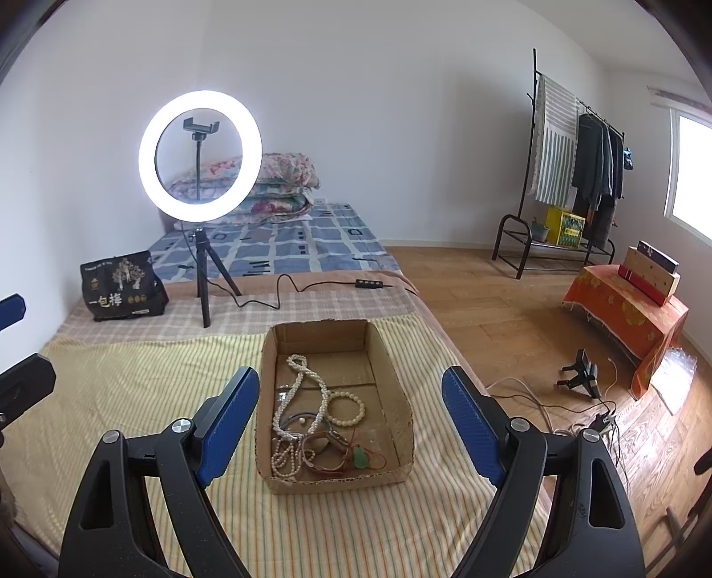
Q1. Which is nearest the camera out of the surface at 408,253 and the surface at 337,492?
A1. The surface at 337,492.

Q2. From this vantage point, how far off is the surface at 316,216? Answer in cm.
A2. 137 cm.

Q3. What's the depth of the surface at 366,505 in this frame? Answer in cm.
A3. 24 cm.

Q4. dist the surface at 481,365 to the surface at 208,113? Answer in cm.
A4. 109 cm.

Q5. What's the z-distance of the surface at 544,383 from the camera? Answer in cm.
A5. 80 cm.

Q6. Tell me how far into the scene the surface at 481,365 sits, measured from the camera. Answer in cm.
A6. 91 cm.

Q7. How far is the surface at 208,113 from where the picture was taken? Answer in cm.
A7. 37 cm.

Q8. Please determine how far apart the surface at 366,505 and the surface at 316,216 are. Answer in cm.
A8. 131 cm.

